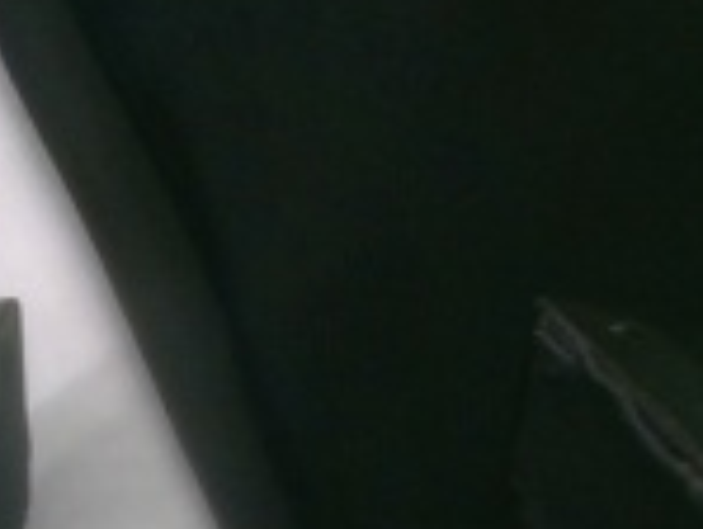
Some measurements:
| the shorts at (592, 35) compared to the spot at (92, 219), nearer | the spot at (92, 219) |
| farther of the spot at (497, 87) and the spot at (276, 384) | the spot at (497, 87) |
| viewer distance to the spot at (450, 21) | 16.3 cm |
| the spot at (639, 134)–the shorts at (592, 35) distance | 1.9 cm |
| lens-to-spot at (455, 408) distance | 12.2 cm |
